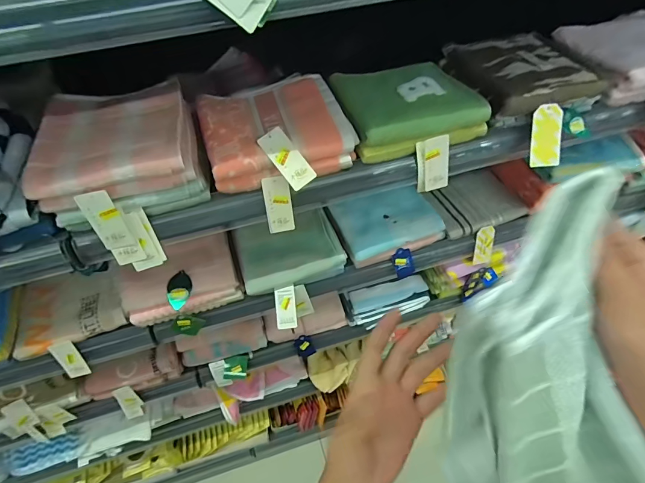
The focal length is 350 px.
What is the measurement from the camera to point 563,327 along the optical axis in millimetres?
240

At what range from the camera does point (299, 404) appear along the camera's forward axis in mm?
1240

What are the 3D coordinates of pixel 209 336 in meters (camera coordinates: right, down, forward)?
(-0.253, 0.214, 0.793)

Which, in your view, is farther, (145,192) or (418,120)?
(418,120)

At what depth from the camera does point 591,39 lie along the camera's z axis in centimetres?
57.0

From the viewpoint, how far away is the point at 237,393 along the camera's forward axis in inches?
40.74

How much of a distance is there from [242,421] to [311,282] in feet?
2.852

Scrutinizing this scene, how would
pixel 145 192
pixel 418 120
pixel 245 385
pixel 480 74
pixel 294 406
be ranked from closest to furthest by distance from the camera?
pixel 145 192 → pixel 418 120 → pixel 480 74 → pixel 245 385 → pixel 294 406

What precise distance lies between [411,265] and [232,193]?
39.2 centimetres

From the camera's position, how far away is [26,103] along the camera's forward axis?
18.87 inches

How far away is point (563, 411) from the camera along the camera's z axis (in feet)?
0.842

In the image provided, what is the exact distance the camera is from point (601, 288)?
0.783 feet

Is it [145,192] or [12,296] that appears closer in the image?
[145,192]

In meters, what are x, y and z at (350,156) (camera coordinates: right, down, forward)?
(0.038, -0.115, 0.482)

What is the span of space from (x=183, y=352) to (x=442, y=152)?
69.6 centimetres

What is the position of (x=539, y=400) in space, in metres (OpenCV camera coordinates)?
(0.157, 0.115, 0.256)

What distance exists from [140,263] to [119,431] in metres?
0.772

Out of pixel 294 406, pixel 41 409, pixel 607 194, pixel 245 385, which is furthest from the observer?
pixel 294 406

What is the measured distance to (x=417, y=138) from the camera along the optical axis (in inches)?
19.09

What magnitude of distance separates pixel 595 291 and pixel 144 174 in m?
0.429

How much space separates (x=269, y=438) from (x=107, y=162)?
46.75 inches

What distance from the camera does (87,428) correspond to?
3.075 ft

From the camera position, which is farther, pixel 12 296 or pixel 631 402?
pixel 12 296
